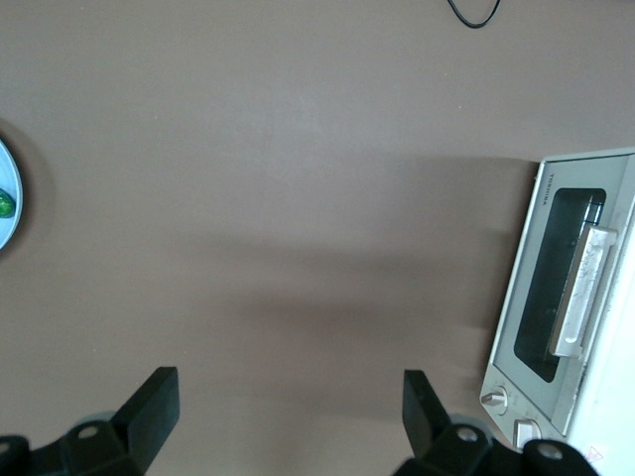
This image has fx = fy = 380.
Straight-line distance, the surface at 405,266 to the surface at 291,421: 298 mm.
In the depth comparison of the brushed-metal bar handle at pixel 584,292 and the surface at 291,421, the closer one is the brushed-metal bar handle at pixel 584,292.
In camera coordinates, the surface at 156,191 has a depth of 534 mm.
The vector from the surface at 554,391 to the brushed-metal bar handle at pixel 584,292 has a length of 122 mm.
The camera is separated from the surface at 554,391 by 415 mm.
Relative to the camera, the surface at 405,266 sits at a depth of 559 mm.
